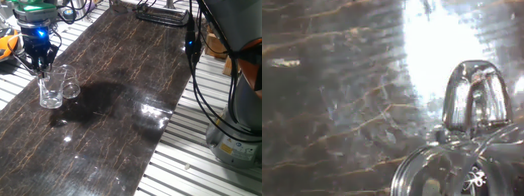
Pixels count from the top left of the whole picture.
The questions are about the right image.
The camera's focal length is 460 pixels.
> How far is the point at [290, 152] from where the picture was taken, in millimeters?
about 419 mm
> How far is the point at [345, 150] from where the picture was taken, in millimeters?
about 408 mm
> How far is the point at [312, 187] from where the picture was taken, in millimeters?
about 416 mm
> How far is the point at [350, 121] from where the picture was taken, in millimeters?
about 406 mm
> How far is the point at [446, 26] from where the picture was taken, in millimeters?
about 389 mm
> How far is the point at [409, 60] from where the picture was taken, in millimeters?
about 395 mm
